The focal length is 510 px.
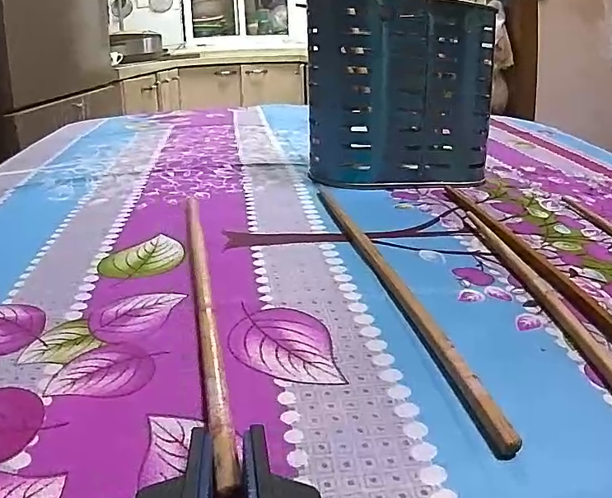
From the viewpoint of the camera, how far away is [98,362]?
0.165 metres

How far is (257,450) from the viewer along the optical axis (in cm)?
11.0

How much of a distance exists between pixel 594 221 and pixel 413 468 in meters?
0.282

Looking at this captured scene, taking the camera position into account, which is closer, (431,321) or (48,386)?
(48,386)

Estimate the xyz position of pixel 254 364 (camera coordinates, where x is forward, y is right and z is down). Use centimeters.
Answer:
(16.9, -1.7, 3.9)

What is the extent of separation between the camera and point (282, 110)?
0.716 m

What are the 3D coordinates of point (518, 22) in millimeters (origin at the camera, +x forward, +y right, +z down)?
(1489, 737, -769)

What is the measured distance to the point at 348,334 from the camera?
0.615 ft

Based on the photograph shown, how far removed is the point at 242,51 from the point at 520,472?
11.279 ft

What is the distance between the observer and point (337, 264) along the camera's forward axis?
243mm

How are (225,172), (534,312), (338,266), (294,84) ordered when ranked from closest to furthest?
(534,312), (338,266), (225,172), (294,84)

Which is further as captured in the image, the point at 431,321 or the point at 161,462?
the point at 431,321

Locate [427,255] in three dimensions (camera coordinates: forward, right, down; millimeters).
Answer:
(258, 63, 2)

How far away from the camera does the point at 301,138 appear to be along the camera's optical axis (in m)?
0.529

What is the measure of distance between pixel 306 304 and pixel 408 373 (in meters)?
0.057

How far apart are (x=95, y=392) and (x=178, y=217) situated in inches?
6.49

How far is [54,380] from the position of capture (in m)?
0.154

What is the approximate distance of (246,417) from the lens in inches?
5.65

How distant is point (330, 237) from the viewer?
275mm

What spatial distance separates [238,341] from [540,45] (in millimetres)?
1685

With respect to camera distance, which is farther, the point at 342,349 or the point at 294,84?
the point at 294,84

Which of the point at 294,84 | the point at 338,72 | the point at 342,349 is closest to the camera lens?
the point at 342,349

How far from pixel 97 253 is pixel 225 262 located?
0.072 meters
